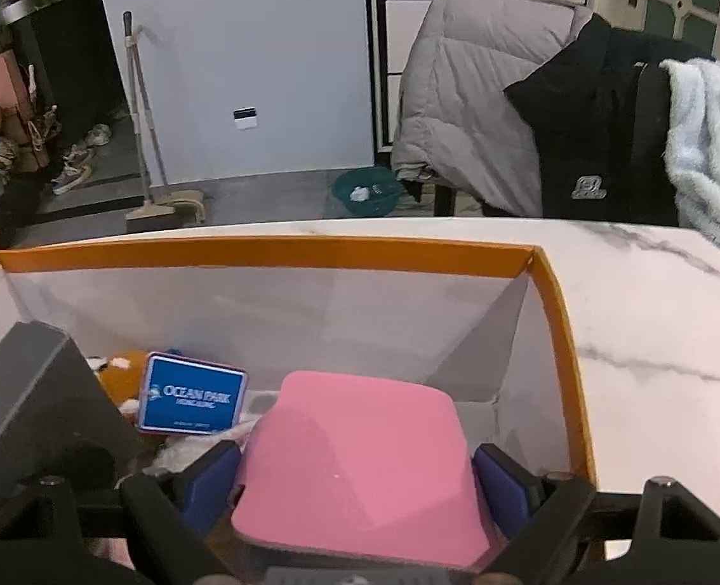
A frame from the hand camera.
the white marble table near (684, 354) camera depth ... 11.2 inches.
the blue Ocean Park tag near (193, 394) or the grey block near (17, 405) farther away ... The blue Ocean Park tag.
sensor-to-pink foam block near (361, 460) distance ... 4.9 inches.
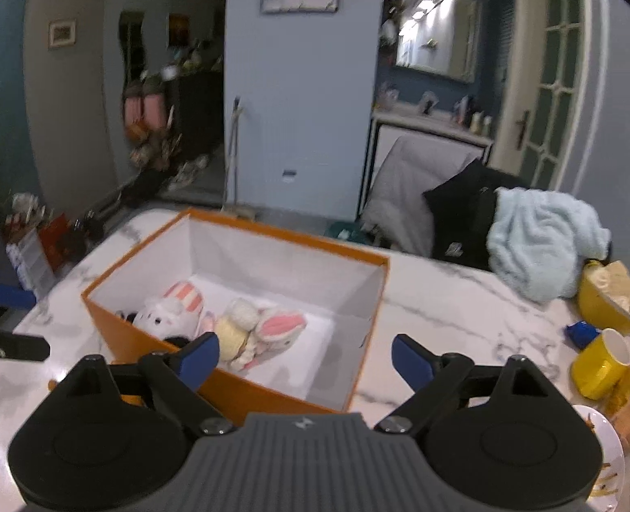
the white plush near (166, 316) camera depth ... 12.3 inches.
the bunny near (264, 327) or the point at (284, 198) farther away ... The point at (284, 198).
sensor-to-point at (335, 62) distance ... 58.6 inches.
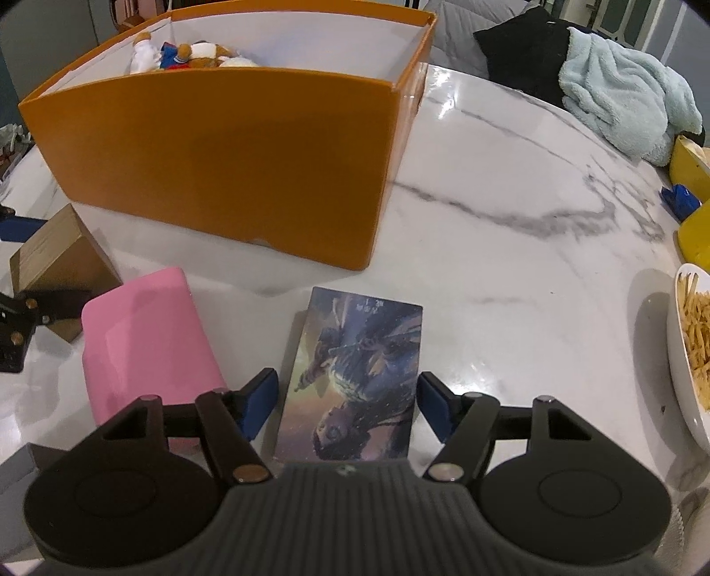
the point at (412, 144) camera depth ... 10.7 inches.
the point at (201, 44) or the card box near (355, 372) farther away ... The point at (201, 44).
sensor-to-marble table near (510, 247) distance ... 8.7 inches.
